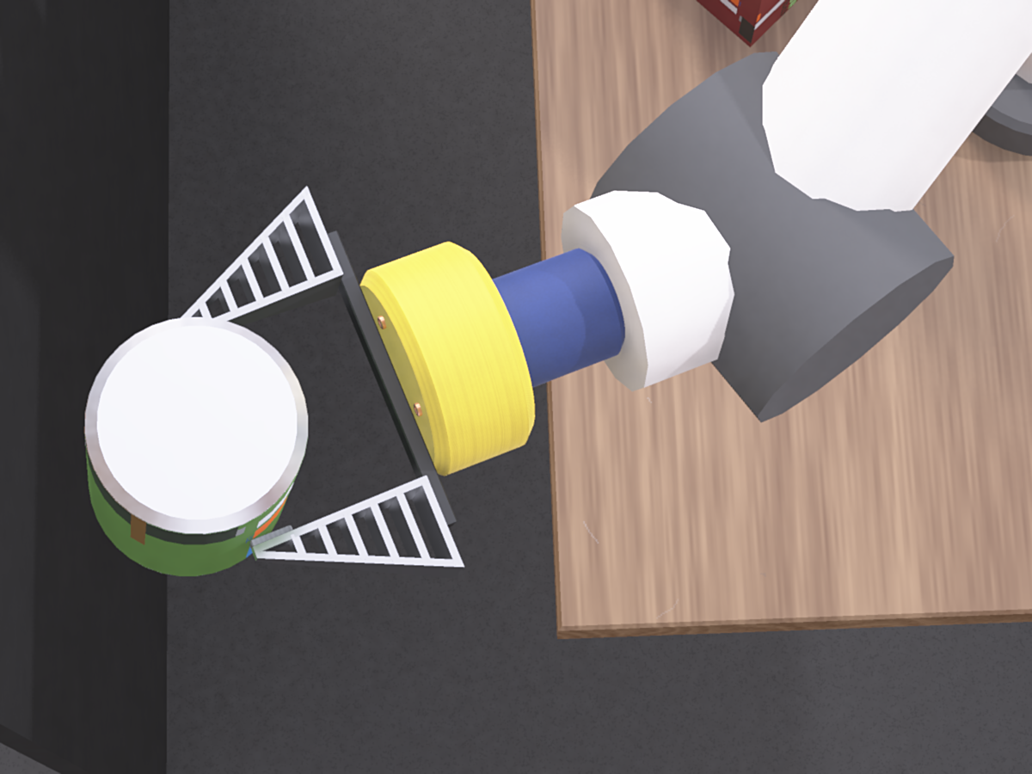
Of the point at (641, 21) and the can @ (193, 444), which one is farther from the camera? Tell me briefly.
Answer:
That's the point at (641, 21).
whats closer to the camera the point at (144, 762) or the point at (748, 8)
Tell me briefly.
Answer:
The point at (748, 8), by the look of it.
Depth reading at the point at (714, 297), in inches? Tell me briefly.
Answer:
32.1 in, roughly.
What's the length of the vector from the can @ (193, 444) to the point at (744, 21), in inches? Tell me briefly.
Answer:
I'd say 21.4 in.
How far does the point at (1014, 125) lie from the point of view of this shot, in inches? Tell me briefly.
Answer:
The point at (1014, 125) sits about 45.9 in away.
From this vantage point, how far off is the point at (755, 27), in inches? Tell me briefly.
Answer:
Maybe 46.8 in.
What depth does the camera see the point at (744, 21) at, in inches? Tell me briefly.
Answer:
47.0 in or so.
